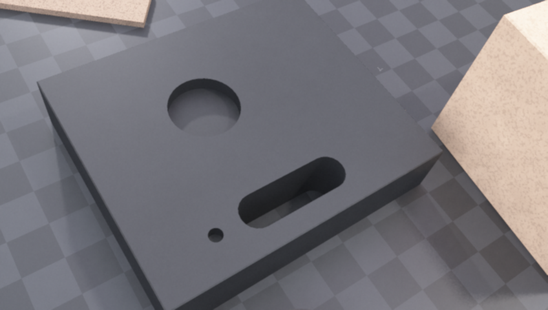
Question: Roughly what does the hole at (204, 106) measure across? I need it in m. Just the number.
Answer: 0.03

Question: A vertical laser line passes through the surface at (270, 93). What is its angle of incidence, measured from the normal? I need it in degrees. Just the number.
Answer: 0

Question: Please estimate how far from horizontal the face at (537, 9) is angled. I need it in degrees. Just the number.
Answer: 0

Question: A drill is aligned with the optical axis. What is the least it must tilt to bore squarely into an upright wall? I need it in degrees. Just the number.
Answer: 57

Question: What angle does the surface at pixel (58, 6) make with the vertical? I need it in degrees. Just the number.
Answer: 90

